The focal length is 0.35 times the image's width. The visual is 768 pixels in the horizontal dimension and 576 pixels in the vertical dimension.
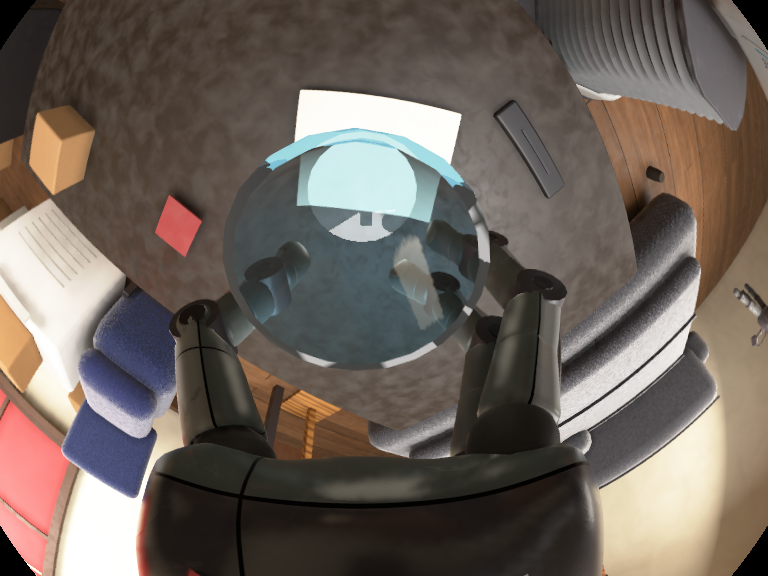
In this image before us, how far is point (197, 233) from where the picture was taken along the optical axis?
17.84 inches

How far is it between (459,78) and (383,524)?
0.488 m

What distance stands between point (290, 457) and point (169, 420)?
1.050 m

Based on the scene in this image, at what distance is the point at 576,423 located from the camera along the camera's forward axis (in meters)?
1.219

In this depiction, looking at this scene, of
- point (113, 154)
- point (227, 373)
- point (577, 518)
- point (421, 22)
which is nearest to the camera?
point (577, 518)

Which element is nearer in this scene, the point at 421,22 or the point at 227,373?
the point at 227,373

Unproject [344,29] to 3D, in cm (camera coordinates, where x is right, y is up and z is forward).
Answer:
(-6.0, 39.1, 27.7)

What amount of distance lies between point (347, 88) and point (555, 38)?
1.739ft

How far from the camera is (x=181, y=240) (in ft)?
1.416

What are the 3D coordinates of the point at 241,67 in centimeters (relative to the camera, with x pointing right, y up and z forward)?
(-22.9, 35.4, 29.2)

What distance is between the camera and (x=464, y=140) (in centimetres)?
39.3

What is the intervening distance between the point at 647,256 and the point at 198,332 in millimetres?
1341

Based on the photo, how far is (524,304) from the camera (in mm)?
67

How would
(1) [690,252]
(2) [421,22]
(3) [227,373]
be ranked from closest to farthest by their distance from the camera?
1. (3) [227,373]
2. (2) [421,22]
3. (1) [690,252]

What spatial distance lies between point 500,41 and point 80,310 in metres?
1.628

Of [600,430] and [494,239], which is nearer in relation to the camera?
[494,239]

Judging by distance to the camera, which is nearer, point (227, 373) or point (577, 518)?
point (577, 518)

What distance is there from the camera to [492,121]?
1.220ft

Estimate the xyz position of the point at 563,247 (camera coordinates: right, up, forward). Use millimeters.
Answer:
(406, 92, 519)

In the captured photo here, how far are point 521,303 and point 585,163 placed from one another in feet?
1.850

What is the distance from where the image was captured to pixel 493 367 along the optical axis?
5.6 centimetres

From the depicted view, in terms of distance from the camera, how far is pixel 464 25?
0.896 feet

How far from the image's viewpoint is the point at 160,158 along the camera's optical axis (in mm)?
353
